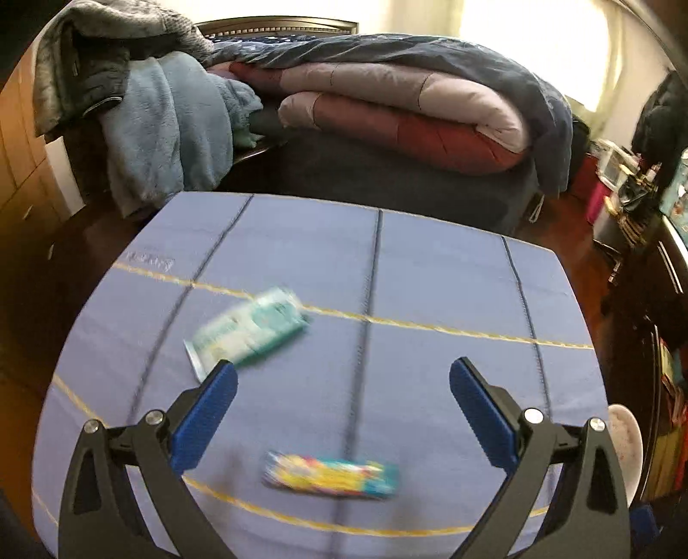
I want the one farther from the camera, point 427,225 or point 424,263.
Point 427,225.

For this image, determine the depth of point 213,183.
Approx. 48.0 cm.

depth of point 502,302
Approx. 22.8 cm.

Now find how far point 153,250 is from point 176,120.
Approx. 30.6 cm.

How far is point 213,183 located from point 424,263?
Approx. 46.3 cm.

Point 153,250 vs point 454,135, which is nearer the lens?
Point 153,250.

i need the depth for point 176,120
Approx. 35.2 cm.

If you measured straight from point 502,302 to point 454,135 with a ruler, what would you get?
Approx. 26.9 cm.

